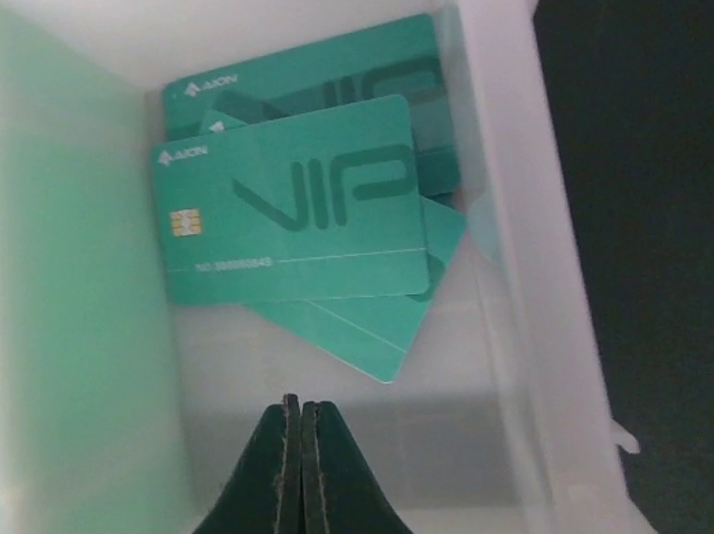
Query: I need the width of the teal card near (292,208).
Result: ~5.5 centimeters
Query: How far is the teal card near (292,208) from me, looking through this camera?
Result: ~16.2 centimeters
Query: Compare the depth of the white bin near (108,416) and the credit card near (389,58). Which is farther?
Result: The credit card
